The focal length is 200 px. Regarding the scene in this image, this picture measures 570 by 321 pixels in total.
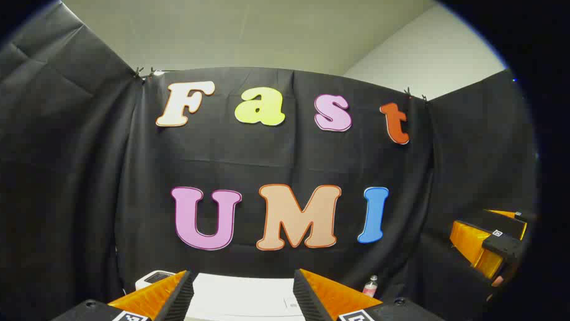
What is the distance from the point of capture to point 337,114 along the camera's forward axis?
93.5cm

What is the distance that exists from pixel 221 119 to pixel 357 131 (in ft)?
2.147

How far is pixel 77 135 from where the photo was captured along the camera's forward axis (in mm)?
446

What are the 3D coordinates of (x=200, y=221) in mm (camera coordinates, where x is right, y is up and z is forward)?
(-350, -292, 737)

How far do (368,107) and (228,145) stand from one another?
2.513ft

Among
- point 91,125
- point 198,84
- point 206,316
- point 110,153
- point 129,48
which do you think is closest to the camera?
point 206,316

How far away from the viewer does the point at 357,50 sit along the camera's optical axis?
1886 mm

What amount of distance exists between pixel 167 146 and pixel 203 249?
0.561 meters

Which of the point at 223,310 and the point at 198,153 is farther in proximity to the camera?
the point at 198,153

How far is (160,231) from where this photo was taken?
2.282 feet

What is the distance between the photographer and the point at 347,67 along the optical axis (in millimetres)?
2238

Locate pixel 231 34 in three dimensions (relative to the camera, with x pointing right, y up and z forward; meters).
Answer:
(-0.471, 1.596, 1.716)

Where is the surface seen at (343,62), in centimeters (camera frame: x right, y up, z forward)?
(79.3, 139.0, 214.5)

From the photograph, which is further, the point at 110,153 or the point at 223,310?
the point at 110,153

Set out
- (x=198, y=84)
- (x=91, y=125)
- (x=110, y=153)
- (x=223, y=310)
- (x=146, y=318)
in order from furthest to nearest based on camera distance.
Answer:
(x=198, y=84), (x=110, y=153), (x=91, y=125), (x=223, y=310), (x=146, y=318)

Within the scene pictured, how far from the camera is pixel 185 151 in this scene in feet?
2.650

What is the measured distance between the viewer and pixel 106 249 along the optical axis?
0.538 metres

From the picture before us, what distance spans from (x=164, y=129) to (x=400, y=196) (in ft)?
4.032

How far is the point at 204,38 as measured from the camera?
1.708 meters

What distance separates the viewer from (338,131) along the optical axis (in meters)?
0.920

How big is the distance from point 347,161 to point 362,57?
1.962m

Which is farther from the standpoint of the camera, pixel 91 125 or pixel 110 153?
pixel 110 153

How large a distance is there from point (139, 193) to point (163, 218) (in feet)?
0.605
